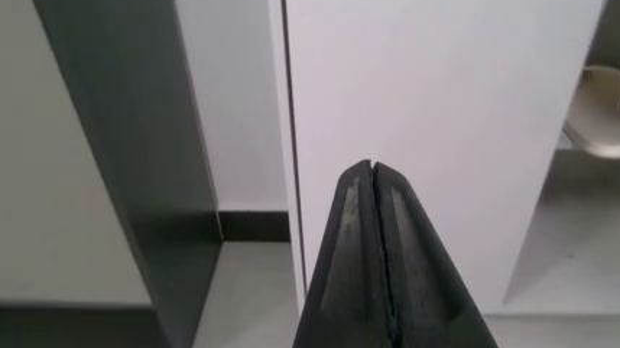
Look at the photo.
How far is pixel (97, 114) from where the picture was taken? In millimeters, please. 444 mm
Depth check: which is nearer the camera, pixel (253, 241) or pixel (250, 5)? pixel (250, 5)
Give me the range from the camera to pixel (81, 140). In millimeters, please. 443 mm
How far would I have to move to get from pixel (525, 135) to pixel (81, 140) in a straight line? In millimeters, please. 391 mm
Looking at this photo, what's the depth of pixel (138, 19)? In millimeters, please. 517 mm
